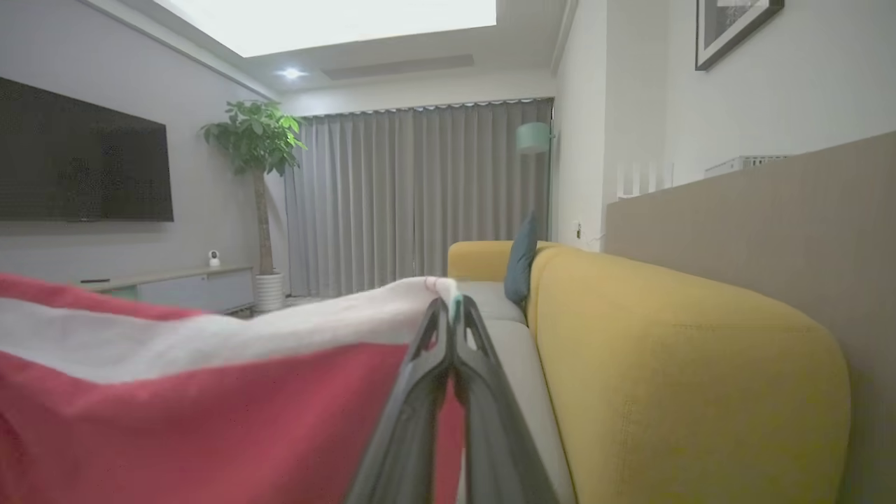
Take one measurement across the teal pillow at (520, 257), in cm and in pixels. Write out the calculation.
Real span ≈ 47.5 cm
Opposite edges: (513, 302), (527, 217)
Span in the image = √((527 − 513)² + (302 − 217)²) = 86 px
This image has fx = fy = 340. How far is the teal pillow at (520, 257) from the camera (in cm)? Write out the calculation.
Depth = focal length × real span ÷ span in the image = 340 × 47.5 ÷ 86 = 187.8 cm
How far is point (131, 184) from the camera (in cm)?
228.2
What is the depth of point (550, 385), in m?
0.989
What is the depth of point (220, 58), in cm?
307.8
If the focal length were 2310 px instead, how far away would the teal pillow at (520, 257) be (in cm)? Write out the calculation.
Depth = focal length × real span ÷ span in the image = 2310 × 47.5 ÷ 86 = 1275.9 cm
